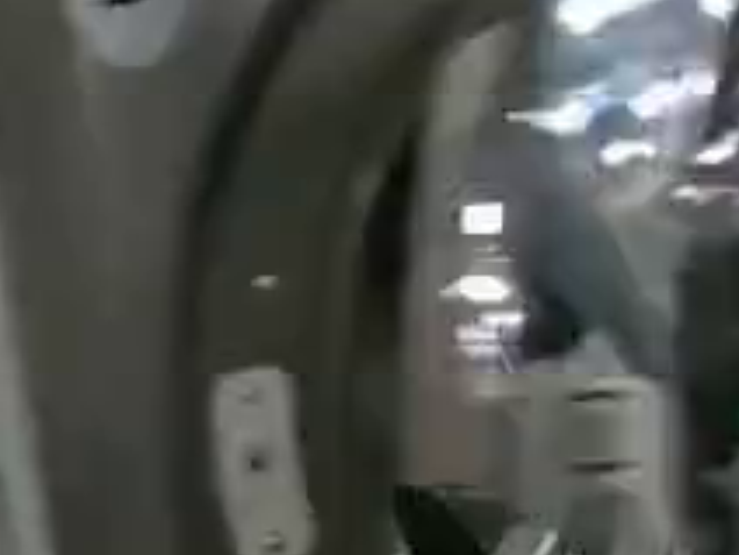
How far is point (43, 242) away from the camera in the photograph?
1.522 feet

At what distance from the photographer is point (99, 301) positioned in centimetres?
46.2

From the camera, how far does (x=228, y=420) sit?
47.4 cm

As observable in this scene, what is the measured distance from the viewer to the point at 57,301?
46.6 centimetres

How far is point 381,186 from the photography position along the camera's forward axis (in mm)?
484

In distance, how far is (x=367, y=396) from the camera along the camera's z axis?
1.596 feet

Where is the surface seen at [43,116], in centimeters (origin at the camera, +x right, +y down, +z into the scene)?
(-13.4, -6.6, 45.7)

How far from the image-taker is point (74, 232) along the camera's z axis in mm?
460

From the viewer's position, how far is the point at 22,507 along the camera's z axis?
50.0cm

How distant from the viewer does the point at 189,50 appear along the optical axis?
461 millimetres

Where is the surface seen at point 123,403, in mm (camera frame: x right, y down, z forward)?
(-102, 52, 465)
